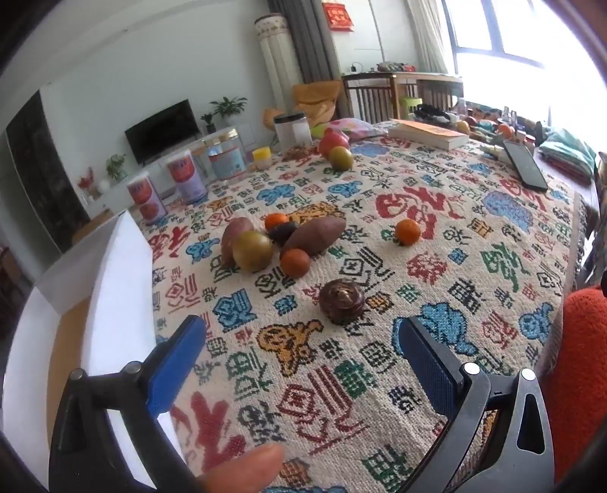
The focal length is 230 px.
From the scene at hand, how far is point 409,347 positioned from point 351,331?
0.345 feet

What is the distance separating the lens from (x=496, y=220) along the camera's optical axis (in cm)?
24.7

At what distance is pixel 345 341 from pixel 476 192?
0.34 m

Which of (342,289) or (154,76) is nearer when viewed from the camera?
(342,289)

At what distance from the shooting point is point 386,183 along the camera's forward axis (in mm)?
364

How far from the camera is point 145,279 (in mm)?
283

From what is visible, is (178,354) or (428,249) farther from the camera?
(428,249)

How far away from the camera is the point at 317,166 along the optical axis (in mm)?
498

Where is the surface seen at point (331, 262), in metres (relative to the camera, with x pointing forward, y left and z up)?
(0.264, -0.035, -0.013)

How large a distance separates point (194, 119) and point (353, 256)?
9.447 feet

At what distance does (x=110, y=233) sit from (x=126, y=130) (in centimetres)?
271.8

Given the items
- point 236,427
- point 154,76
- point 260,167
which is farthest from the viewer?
point 154,76

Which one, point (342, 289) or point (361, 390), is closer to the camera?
point (361, 390)

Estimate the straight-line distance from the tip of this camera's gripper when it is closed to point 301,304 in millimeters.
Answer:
101

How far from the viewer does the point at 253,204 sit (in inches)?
16.54

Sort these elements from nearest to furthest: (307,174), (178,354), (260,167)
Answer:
(178,354)
(307,174)
(260,167)

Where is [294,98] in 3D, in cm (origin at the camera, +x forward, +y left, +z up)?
(219.6, 7.0, 168.9)

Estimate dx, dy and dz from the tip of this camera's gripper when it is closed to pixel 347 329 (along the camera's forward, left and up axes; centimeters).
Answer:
(6.7, -4.2, -3.5)

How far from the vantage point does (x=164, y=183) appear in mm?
2378

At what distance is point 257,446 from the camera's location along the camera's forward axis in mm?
131

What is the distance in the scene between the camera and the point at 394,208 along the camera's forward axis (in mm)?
319

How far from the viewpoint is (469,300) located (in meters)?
0.18

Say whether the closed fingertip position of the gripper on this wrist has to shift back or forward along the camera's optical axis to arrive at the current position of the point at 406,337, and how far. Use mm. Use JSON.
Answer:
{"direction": "back", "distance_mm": 32}

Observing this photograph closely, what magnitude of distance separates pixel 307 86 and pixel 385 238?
2511 millimetres

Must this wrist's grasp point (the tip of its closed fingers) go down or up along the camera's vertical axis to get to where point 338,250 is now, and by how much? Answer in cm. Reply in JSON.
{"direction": "up", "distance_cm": 3.6}

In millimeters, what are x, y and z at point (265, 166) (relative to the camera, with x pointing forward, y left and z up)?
(556, 88, 213)

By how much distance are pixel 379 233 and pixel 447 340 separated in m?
0.16
